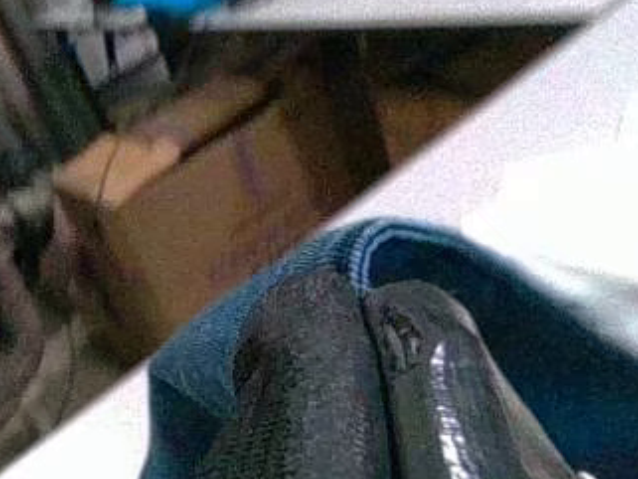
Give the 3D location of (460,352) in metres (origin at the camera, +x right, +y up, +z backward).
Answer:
(0.012, -0.010, -0.071)

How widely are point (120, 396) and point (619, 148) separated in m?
0.427

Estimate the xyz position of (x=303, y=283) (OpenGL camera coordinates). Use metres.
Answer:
(-0.002, -0.005, -0.086)

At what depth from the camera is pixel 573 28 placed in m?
0.905

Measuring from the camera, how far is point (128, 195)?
4.132 feet

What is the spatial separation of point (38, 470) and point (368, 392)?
1.730 ft

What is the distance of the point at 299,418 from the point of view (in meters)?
0.063

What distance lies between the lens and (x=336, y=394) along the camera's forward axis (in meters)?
0.066

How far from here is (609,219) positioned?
529 mm

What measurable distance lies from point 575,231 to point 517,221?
43 mm

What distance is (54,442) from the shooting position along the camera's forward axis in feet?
1.825

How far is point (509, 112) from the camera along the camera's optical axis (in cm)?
75.4

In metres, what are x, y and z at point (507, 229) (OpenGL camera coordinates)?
(0.130, 0.006, -0.562)

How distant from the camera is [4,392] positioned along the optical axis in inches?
46.09

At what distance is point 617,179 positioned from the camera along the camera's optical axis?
56.8 centimetres
